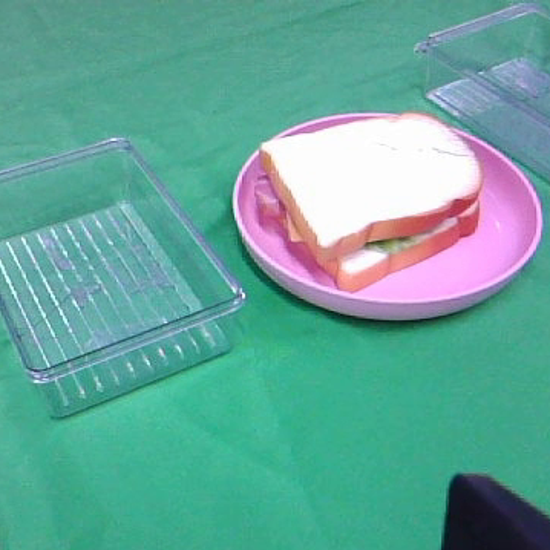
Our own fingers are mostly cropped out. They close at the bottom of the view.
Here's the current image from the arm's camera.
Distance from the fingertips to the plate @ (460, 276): 17 inches.
